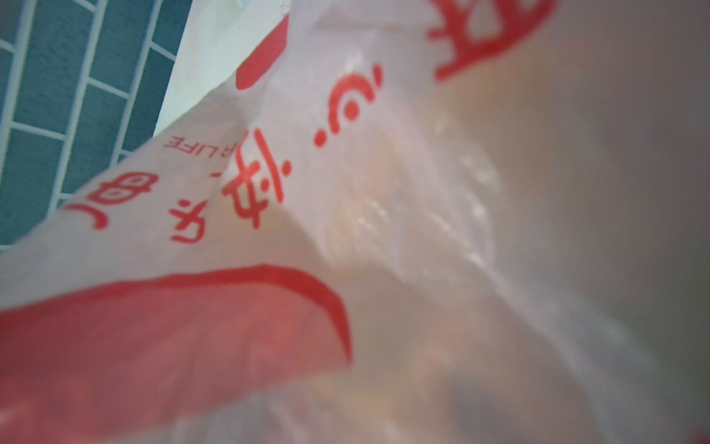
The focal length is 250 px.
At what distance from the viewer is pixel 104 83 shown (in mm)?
290

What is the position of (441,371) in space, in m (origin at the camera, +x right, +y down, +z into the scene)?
(0.022, 0.035, 0.062)

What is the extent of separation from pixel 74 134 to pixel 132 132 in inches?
1.98

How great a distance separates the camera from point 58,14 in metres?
0.250

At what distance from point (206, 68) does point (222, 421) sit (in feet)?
0.975

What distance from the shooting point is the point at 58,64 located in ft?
0.855

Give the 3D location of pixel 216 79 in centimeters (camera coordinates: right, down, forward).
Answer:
(-13.3, -12.7, 25.2)

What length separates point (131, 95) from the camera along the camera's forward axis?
12.27 inches

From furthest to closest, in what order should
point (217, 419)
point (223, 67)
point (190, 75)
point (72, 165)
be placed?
point (72, 165) > point (190, 75) > point (223, 67) > point (217, 419)

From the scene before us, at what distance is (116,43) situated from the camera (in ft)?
0.937

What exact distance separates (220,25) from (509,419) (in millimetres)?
337

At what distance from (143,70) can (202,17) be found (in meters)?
0.108

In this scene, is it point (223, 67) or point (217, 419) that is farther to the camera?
point (223, 67)

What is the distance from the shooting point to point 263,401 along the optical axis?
0.060m

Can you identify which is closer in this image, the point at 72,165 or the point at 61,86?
the point at 61,86

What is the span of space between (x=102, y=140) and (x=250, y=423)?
15.44 inches

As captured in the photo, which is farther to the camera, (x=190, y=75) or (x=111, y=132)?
(x=111, y=132)

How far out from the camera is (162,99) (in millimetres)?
336

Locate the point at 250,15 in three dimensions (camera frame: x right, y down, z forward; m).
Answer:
(-0.093, -0.172, 0.236)

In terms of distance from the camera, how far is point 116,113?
307 mm

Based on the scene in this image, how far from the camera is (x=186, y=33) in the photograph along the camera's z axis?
0.913 ft

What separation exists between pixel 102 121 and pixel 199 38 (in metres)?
0.151

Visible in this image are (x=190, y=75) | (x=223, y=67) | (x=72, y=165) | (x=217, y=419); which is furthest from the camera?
(x=72, y=165)
